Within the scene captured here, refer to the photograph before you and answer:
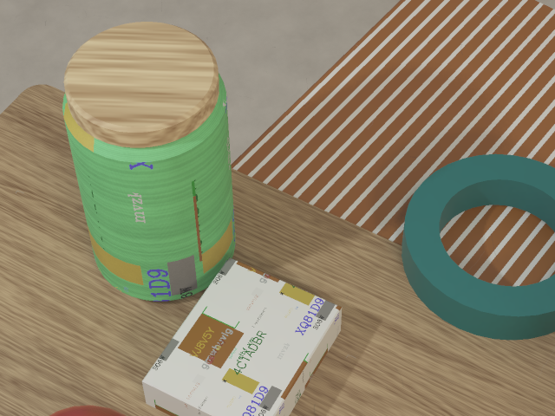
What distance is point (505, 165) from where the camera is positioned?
2.388 feet

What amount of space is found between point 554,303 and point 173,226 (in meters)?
0.210

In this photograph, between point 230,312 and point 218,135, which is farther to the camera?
point 230,312

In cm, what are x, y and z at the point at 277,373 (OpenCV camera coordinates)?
(0.0, 8.6, 64.1)

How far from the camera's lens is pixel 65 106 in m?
0.619

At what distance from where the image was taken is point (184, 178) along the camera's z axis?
616mm

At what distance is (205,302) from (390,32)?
0.875 ft

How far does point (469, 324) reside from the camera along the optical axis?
2.226ft

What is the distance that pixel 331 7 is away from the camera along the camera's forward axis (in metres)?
2.128

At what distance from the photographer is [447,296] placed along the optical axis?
671 millimetres

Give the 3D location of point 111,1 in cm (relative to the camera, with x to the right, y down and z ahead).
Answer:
(-29.0, -36.1, 214.4)

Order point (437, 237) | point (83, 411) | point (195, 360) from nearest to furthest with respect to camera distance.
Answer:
point (83, 411)
point (195, 360)
point (437, 237)

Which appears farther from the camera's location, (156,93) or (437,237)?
(437,237)

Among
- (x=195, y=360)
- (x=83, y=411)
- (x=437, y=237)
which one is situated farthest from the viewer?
(x=437, y=237)

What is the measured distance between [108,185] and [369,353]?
0.174m

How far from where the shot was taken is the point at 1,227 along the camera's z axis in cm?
73.4

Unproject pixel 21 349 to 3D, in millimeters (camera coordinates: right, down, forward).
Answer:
(-142, 79, 681)

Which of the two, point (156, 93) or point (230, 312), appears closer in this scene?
point (156, 93)

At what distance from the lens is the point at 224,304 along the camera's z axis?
2.191 feet

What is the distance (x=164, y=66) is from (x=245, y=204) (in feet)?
0.505

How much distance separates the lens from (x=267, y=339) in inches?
25.74

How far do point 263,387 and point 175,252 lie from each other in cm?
8.7

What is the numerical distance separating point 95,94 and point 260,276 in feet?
0.480
